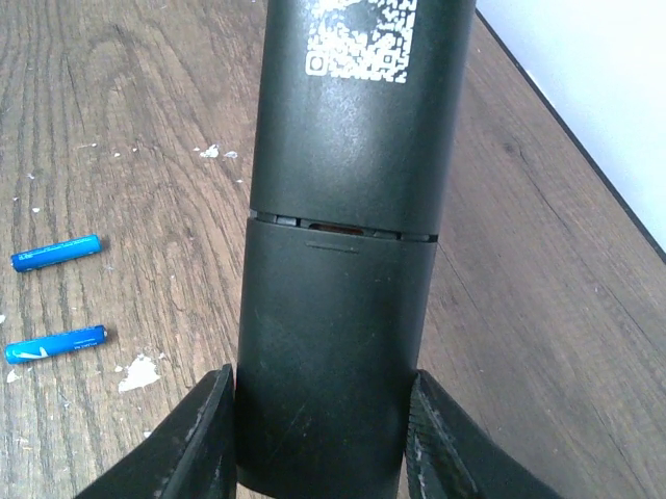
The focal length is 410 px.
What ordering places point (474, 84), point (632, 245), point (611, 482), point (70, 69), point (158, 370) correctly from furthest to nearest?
point (474, 84), point (632, 245), point (70, 69), point (611, 482), point (158, 370)

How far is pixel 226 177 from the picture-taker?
0.292 m

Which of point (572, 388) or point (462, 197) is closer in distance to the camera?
point (572, 388)

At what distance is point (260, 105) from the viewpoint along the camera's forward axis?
0.275ft

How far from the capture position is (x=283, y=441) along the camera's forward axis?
83mm

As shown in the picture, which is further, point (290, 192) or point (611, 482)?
point (611, 482)

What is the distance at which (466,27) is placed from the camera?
3.10 inches

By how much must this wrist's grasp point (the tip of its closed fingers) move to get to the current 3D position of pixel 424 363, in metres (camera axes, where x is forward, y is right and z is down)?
(0.168, 0.059, 0.040)

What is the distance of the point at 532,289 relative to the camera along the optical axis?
317mm

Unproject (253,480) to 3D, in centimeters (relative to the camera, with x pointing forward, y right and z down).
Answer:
(8.6, -1.7, 5.0)

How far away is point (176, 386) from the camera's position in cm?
21.8

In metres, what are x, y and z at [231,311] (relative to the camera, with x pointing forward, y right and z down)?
(0.246, -0.060, 0.038)

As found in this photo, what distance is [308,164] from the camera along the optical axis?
7.8 centimetres

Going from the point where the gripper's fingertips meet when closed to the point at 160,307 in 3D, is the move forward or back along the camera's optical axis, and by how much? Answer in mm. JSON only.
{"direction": "forward", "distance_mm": 141}

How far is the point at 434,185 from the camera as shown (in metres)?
0.081

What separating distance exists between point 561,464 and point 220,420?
0.867ft

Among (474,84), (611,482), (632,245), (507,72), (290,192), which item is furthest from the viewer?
(507,72)

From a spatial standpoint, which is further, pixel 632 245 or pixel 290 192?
pixel 632 245

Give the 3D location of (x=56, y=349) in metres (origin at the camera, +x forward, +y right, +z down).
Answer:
(0.204, -0.140, 0.051)

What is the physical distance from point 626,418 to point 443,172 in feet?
0.997

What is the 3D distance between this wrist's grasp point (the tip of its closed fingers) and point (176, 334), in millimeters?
164

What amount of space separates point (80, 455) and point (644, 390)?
14.49 inches

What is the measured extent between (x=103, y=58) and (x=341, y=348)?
343 mm

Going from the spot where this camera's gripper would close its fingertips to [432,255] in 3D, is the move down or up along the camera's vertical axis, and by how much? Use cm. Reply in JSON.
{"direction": "up", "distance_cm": 3.3}

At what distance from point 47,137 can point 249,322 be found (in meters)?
0.269

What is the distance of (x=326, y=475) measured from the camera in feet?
0.272

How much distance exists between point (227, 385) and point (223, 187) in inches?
8.79
